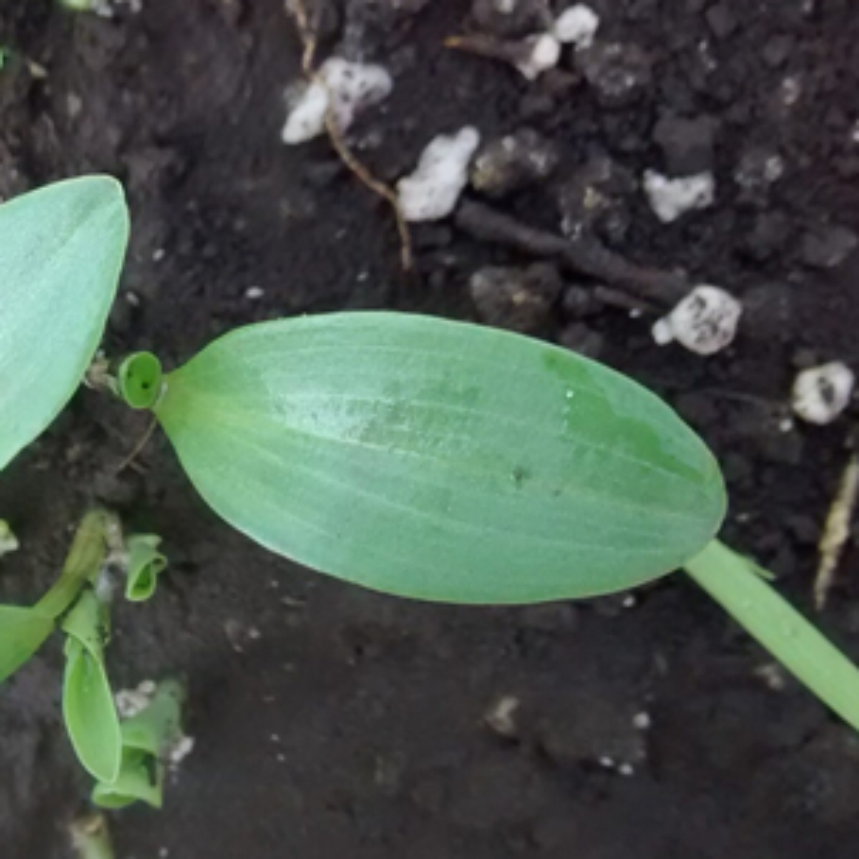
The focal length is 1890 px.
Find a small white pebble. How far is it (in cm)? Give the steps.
Pixel: (338, 97)
Edge pixels: (282, 134), (384, 66)
Size in the image = √((384 - 282)² + (134 - 66)²) = 123 px
Actual size ≈ 1.0 cm
Distance from the camera = focal length · actual size / size in the image = 1890 · 1.0 / 123 = 15.4 cm
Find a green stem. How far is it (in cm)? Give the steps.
Pixel: (77, 565)
Edge pixels: (49, 616), (106, 511)
Size in the image = √((106 - 49)² + (616 - 511)²) = 119 px
Actual size ≈ 1.0 cm
Distance from the camera = focal length · actual size / size in the image = 1890 · 1.0 / 119 = 15.9 cm
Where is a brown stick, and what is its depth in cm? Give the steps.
Pixel: (574, 253)
Edge pixels: (455, 214), (684, 296)
Size in the image = √((684 - 455)² + (296 - 214)²) = 243 px
Actual size ≈ 2.0 cm
Distance from the camera = focal length · actual size / size in the image = 1890 · 2.0 / 243 = 15.6 cm
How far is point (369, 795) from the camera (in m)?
0.177
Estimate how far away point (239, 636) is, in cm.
17.4
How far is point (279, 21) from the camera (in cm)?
15.6
